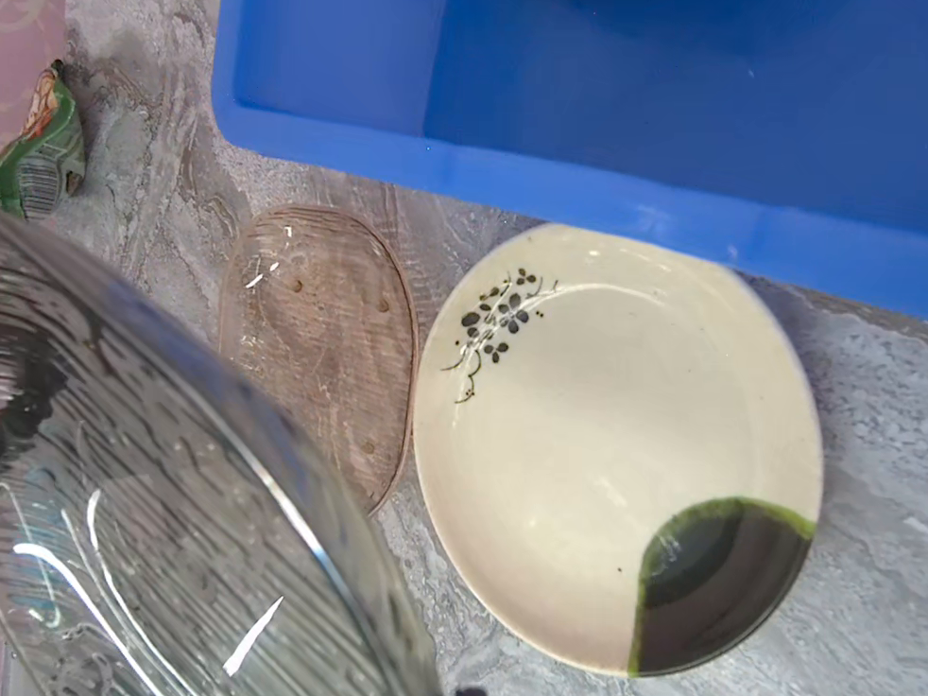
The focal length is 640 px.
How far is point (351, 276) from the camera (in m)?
0.32
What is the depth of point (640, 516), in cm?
23.1
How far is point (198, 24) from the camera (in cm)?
38.4
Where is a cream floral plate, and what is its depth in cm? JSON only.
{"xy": [618, 452], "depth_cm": 23.5}
